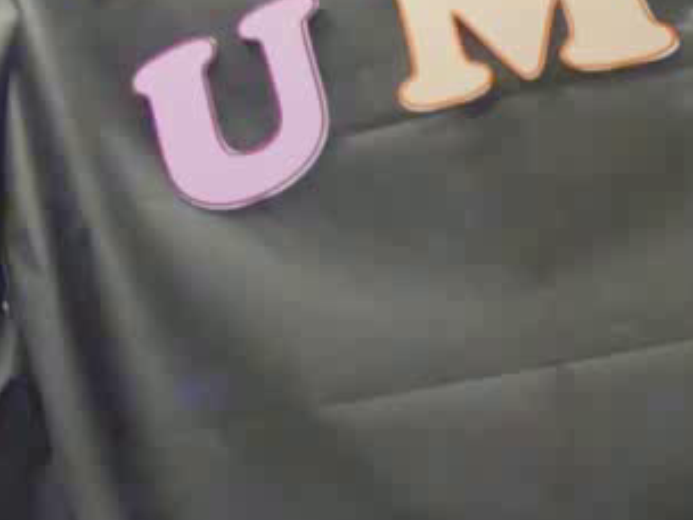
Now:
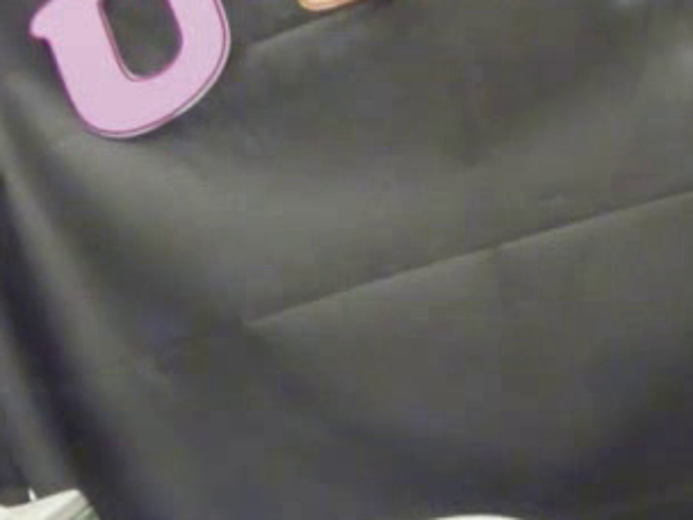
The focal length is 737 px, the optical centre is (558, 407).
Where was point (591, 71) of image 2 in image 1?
[671, 201]
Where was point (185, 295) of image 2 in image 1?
[260, 374]
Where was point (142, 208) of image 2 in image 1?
[223, 281]
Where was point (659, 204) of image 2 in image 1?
out of view
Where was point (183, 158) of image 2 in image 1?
[268, 237]
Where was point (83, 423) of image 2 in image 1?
[143, 482]
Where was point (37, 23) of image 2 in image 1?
[140, 79]
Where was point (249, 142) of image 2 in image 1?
[334, 232]
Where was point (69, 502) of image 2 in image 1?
out of view
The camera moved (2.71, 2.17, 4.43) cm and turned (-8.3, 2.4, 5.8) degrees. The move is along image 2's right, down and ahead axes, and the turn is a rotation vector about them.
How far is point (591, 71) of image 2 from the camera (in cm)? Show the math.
Match in image 1: (671, 201)
Lens distortion: too large to triangulate
Depth ~ 71.2 cm
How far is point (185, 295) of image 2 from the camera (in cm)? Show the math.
Match in image 1: (260, 374)
Lens distortion: too large to triangulate
Depth ~ 74.5 cm
